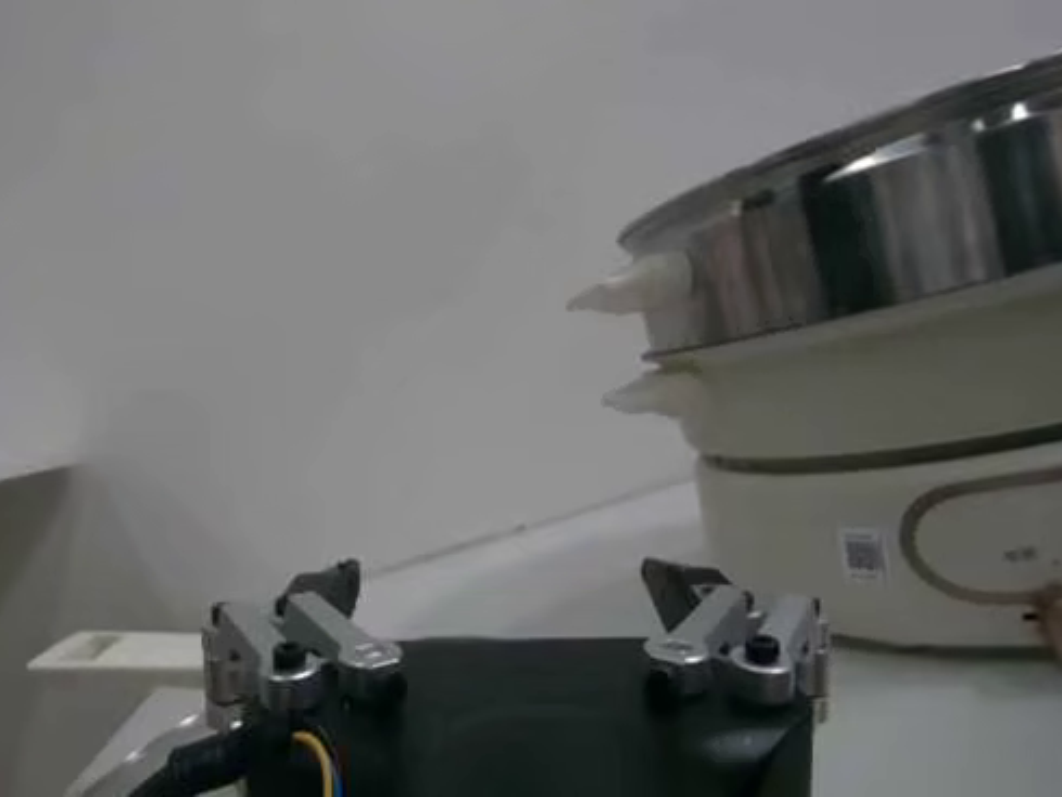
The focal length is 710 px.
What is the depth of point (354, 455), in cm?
72.5
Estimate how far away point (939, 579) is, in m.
0.287
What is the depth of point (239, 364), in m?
0.713
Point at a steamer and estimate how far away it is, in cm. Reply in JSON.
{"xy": [915, 219], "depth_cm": 27.0}
